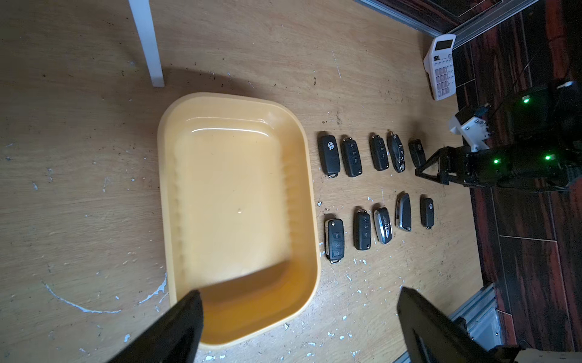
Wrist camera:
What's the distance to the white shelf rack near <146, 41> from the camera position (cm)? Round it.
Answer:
18cm.
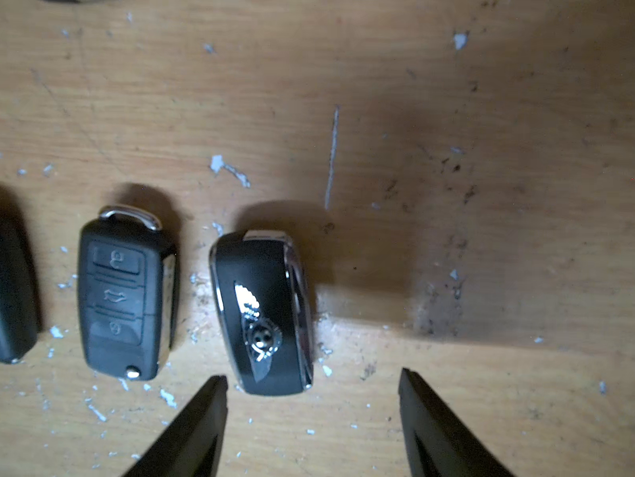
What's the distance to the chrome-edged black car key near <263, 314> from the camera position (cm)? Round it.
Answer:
9cm.
